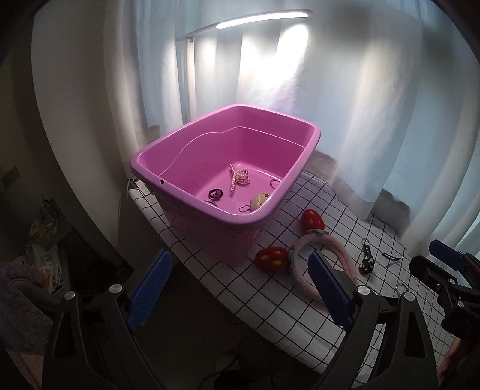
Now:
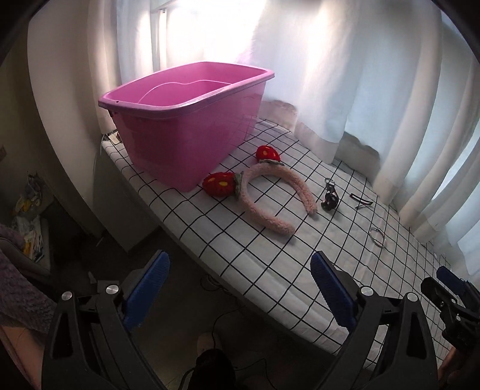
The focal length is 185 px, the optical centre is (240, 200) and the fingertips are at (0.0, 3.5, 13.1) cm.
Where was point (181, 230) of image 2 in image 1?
[236, 307]
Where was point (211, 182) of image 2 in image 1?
[265, 260]
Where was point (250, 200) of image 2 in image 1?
[302, 278]
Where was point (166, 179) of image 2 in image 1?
[215, 252]
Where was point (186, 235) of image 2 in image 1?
[242, 312]
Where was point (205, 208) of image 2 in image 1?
[258, 283]
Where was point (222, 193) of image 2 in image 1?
[275, 270]
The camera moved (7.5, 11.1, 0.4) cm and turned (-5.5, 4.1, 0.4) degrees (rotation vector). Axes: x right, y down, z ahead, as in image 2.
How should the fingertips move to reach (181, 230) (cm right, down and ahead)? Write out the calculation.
Match in image 1: (236, 307)
Lens distortion: too large to triangulate
Estimated depth ≈ 30.1 cm
Right of the camera ≈ -10.2 cm
Down from the camera ≈ 5.1 cm
From the fingertips = (right, down, depth) − fingertips = (-10.2, 5.1, 30.1) − (0.0, 3.5, 13.1) = (-10.2, 1.6, 17.0) cm
Would the fingertips close on that exact spot? no
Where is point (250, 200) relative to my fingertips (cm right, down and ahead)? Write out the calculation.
Match in image 1: (302, 278)
Lens distortion: too large to triangulate
Estimated depth ≈ 31.6 cm
Right of the camera = (x − centre x) × depth / focal length = (250 − 240) × 31.6 / 185 = 1.7 cm
Down from the camera = (y − centre y) × depth / focal length = (200 − 200) × 31.6 / 185 = 0.0 cm
From the fingertips = (right, down, depth) − fingertips = (1.7, 0.0, 31.6) − (0.0, 3.5, 13.1) = (1.7, -3.5, 18.5) cm
Would the fingertips close on that exact spot? no
